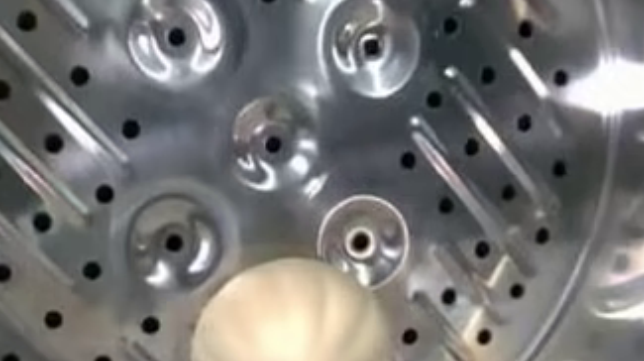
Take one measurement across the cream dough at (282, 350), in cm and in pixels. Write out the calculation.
Real size: about 7.4 cm
Opposite edges: (193, 350), (389, 350)
Apparent size = 389 - 193 = 196 px
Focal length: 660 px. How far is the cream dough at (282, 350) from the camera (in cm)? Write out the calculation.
Distance = focal length * real size / apparent size = 660 * 7.4 / 196 = 24.9 cm
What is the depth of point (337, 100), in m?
0.246
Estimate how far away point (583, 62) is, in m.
0.262
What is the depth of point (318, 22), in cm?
23.9
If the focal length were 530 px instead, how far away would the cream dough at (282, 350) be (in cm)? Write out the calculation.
Distance = focal length * real size / apparent size = 530 * 7.4 / 196 = 20.0 cm
